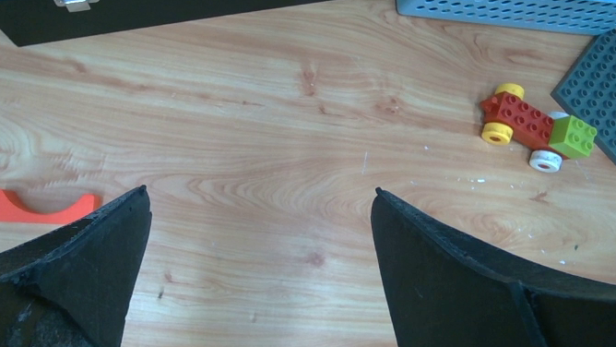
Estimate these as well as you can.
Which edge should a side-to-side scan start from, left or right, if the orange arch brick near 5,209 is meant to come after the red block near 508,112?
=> right
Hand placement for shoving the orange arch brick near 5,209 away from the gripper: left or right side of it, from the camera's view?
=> right
